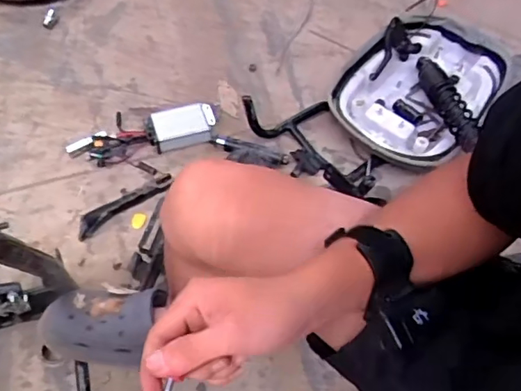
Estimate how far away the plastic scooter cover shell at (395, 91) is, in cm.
105.4
